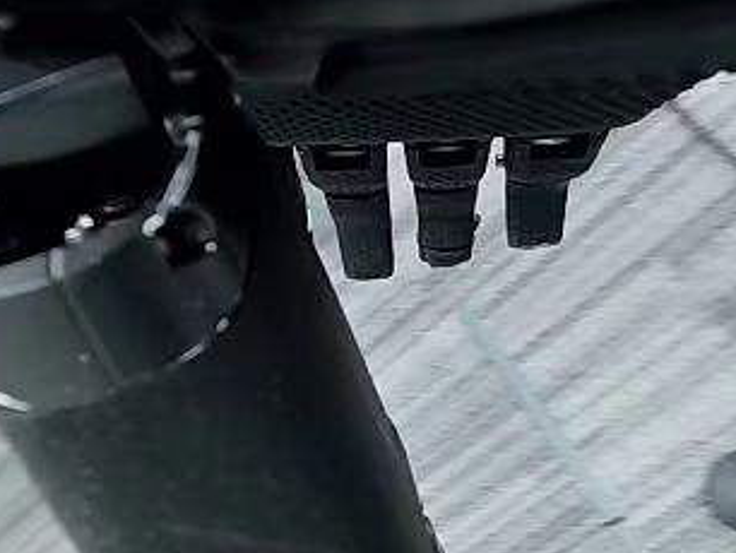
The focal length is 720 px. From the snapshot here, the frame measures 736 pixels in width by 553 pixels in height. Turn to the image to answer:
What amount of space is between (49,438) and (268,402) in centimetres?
2.1

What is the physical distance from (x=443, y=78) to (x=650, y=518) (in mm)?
628

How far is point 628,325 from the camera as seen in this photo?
0.638 meters

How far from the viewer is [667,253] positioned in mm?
631

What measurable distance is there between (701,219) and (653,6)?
0.620 m

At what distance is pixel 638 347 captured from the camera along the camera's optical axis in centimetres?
63.2

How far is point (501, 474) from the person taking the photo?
2.219 feet

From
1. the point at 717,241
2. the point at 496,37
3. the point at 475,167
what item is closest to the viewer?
the point at 496,37

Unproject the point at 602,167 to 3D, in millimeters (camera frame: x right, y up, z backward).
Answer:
(215, 100, -673)

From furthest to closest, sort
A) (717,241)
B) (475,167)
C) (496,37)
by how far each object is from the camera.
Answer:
(717,241) → (475,167) → (496,37)

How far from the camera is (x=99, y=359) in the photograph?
0.212ft

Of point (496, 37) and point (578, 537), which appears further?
point (578, 537)

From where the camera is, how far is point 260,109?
0.068 metres

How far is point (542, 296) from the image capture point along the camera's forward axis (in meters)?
0.684

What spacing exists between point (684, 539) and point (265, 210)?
2.061 feet

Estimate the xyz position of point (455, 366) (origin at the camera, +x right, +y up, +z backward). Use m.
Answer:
(0.086, -0.090, -0.717)

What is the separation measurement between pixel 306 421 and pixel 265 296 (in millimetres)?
15

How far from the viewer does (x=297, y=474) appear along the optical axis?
7.6 centimetres

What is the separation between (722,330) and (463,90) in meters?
0.604

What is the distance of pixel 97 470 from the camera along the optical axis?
0.070 metres

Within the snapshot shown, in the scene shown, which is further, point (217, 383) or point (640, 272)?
point (640, 272)

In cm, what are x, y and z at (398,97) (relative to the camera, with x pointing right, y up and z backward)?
(0.3, 1.7, -6.8)

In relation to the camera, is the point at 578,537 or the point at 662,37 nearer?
the point at 662,37
